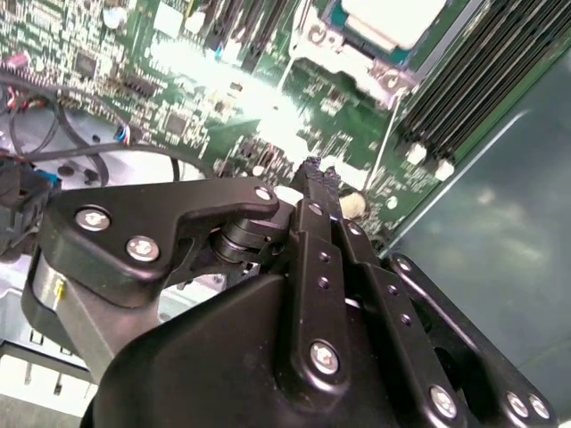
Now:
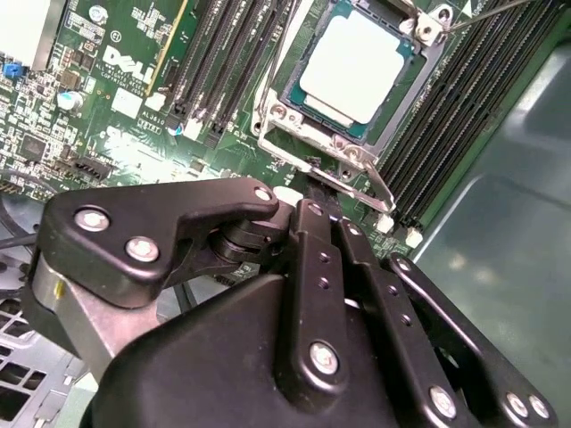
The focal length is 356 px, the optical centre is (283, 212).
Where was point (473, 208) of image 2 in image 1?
[512, 144]
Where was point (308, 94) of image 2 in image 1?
[350, 15]
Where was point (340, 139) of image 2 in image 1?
[380, 65]
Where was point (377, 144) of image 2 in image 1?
[420, 70]
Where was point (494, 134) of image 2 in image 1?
[555, 63]
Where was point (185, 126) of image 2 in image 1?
[224, 45]
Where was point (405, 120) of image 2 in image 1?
[454, 46]
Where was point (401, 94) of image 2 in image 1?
[453, 15]
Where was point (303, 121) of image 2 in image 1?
[344, 43]
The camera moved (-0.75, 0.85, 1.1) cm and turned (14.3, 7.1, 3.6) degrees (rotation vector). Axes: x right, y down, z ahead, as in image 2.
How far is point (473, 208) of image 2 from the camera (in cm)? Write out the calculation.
In image 1: (512, 144)
Lens distortion: small
With the camera's turn undone = (512, 144) rotated by (-14.3, -7.1, -3.6) degrees = (449, 224)
Disparity in x = 449 − 473 = -24 px
Pixels from centre = 449 − 283 = 166 px
Depth = (focal length × move right − pixels from centre × move ahead) / disparity = (356 × (-0.75) − 166 × 1.1) / (-24) = (-267 − 182.6) / (-24) = -449.6 / (-24) = 18.7 cm
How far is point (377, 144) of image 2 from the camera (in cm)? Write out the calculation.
In image 1: (420, 70)
Lens distortion: small
With the camera's turn undone = (420, 70) rotated by (-14.3, -7.1, -3.6) degrees = (359, 163)
Disparity in y = 163 − 144 = 19 px
Pixels from centre = 163 − 212 = -49 px
Depth = (focal length × move down − pixels from centre × move ahead) / disparity = (356 × 0.85 − (-49) × 1.1) / 19 = (302.6 − (-53.9)) / 19 = 356.5 / 19 = 18.8 cm
